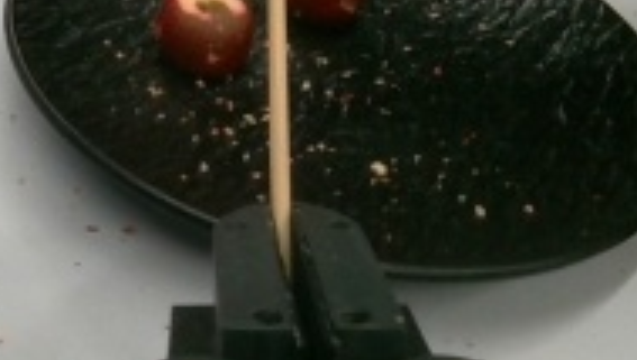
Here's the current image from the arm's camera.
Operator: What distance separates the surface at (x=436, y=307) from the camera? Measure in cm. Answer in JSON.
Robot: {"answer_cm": 19.0}
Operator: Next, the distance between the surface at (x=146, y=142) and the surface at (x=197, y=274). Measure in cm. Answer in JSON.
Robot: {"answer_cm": 3.6}
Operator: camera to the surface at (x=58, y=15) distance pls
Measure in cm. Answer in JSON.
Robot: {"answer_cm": 21.3}
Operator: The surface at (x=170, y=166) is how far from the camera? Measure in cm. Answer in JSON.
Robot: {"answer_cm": 17.7}
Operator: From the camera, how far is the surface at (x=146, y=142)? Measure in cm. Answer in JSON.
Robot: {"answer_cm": 18.3}
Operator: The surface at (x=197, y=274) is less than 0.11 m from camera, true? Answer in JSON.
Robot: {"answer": false}
